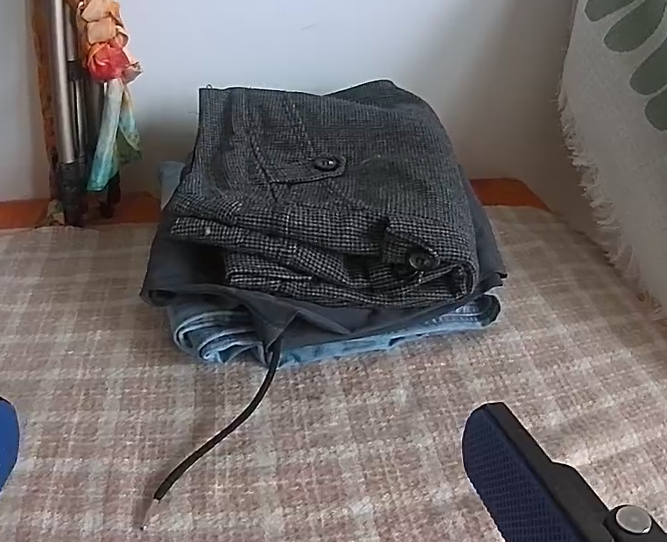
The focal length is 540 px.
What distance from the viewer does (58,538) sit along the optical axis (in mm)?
238

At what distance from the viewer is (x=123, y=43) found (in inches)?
17.11

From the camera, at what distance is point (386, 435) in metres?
0.326

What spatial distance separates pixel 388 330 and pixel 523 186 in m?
0.391

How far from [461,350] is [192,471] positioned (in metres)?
0.209

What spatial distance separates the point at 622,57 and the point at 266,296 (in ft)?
1.429

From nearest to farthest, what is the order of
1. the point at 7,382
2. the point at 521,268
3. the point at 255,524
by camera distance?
the point at 255,524 → the point at 7,382 → the point at 521,268

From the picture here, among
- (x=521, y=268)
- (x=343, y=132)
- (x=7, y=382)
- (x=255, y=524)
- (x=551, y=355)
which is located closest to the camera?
(x=255, y=524)

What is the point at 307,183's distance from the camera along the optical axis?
1.320 ft

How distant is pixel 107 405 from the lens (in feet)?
1.057

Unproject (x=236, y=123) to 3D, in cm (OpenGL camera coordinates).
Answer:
(-8.1, 12.7, -44.8)

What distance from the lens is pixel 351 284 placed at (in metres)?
0.357

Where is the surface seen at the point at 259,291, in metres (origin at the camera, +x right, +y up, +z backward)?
(-0.048, -0.013, -0.350)

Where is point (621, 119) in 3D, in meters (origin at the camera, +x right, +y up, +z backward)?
(0.303, 0.147, -0.484)

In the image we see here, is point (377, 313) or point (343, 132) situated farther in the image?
point (343, 132)

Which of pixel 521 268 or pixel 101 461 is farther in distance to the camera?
pixel 521 268

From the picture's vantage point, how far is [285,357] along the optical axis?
1.211 ft

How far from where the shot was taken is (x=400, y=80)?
1.889 feet

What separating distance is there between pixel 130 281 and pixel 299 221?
18.0cm

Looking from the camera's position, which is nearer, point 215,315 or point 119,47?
point 215,315

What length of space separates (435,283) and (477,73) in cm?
34.1

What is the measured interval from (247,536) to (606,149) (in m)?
0.485

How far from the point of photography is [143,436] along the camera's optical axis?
0.307m
